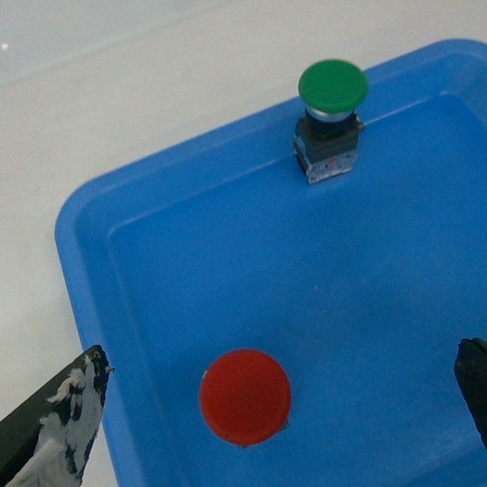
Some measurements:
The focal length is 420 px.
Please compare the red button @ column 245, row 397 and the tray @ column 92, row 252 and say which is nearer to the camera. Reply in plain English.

In the comparison between the red button @ column 245, row 397 and the tray @ column 92, row 252, the closer to the camera is the red button.

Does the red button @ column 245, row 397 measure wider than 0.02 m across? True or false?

True.

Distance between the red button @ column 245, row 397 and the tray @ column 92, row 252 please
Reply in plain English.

The direct distance between the red button @ column 245, row 397 and the tray @ column 92, row 252 works out to 15 cm.

